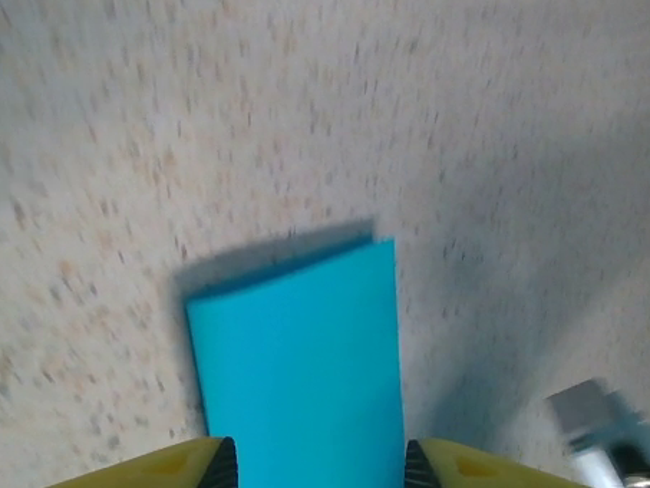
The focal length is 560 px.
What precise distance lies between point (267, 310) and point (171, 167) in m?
0.057

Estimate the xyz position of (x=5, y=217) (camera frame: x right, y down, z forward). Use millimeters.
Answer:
(-81, -7, 139)

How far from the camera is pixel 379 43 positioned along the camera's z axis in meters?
0.239

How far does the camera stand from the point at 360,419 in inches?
9.03

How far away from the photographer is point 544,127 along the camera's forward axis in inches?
13.63

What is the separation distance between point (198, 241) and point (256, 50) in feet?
0.228

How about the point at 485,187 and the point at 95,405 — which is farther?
the point at 485,187

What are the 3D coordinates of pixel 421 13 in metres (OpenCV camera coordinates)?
(0.044, -0.105, 0.258)

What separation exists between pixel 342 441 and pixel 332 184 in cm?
10.2

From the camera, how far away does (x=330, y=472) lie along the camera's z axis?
21.7 cm

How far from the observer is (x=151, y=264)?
0.167m

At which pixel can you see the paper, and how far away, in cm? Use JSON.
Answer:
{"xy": [302, 405], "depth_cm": 20.4}

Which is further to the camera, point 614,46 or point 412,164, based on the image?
point 614,46

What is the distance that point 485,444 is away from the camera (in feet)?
0.997

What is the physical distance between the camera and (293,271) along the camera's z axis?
0.667ft

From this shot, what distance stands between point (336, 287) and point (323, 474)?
0.239 ft

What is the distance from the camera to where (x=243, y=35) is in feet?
0.623

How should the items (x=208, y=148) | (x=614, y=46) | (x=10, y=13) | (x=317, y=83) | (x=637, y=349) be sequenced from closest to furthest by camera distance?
(x=10, y=13) < (x=208, y=148) < (x=317, y=83) < (x=614, y=46) < (x=637, y=349)
